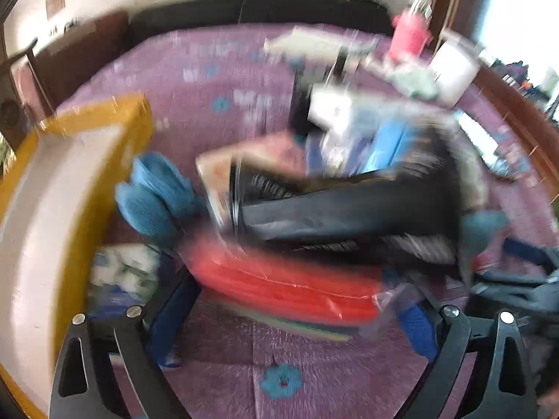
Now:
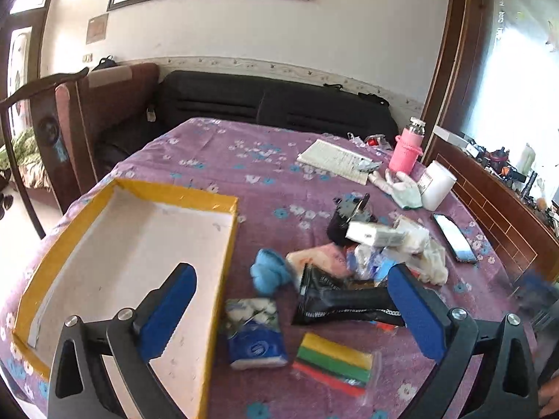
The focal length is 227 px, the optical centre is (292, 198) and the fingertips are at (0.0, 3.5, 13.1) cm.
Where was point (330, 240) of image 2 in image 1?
[286, 130]
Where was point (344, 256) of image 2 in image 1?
[303, 151]
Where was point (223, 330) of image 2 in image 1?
[86, 300]
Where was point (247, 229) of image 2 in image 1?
[166, 135]
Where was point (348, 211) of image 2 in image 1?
[314, 80]
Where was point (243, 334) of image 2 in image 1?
[104, 310]
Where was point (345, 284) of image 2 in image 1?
[300, 189]
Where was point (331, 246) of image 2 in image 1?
[282, 136]
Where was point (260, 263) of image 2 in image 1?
[133, 181]
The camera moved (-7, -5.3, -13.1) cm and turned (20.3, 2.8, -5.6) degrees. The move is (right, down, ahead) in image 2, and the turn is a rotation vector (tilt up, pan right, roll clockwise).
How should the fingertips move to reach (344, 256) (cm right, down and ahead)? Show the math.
In image 1: (303, 151)
Lens distortion: small
With the camera's turn undone = (303, 151) rotated by (-20.3, -2.8, 5.6) degrees = (292, 233)
Shift in x = 292 − 344 = -52 px
Pixels from centre = 292 − 292 = 0 px
Depth = (focal length × move right − pixels from centre × move ahead) ÷ shift = (227 × (-7) − 0 × (-13.1)) ÷ (-52) = (-1589 − 0) ÷ (-52) = -1589 ÷ (-52) = 30.6 cm
Right of the camera ≈ 7.4 cm
Down from the camera ≈ 8.1 cm
Offset = (right, down, depth) − fingertips = (7.4, 8.1, 30.6) − (0.0, 3.5, 13.1) = (7.4, 4.6, 17.5) cm
Between the fingers? no
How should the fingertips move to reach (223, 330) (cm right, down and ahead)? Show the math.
In image 1: (86, 300)
Lens distortion: too large to triangulate
Estimated depth ≈ 18.4 cm
Right of the camera ≈ -6.6 cm
Down from the camera ≈ 12.7 cm
Offset = (right, down, depth) − fingertips = (-6.6, 12.7, 18.4) − (0.0, 3.5, 13.1) = (-6.6, 9.2, 5.3) cm
Between the fingers? no
